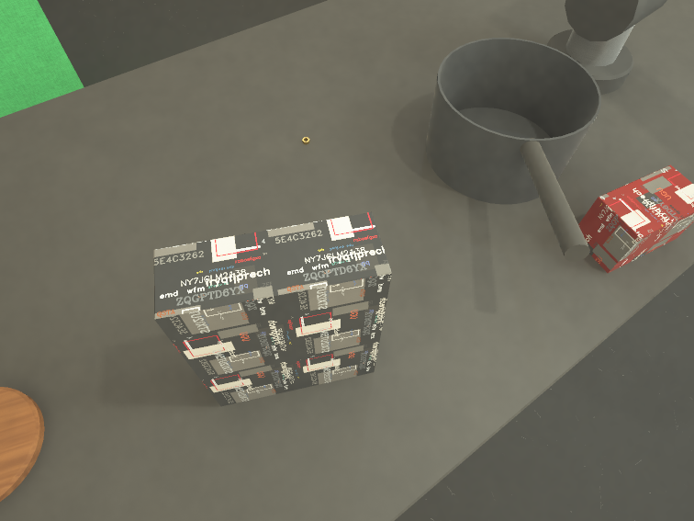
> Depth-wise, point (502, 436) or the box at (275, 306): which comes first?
the box at (275, 306)
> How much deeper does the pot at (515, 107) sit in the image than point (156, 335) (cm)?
19.3 centimeters
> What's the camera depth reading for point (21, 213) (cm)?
59.8 centimeters
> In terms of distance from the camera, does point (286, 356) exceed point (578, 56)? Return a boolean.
false
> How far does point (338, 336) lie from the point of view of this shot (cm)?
39.1 centimeters
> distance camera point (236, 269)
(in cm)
32.0 centimeters
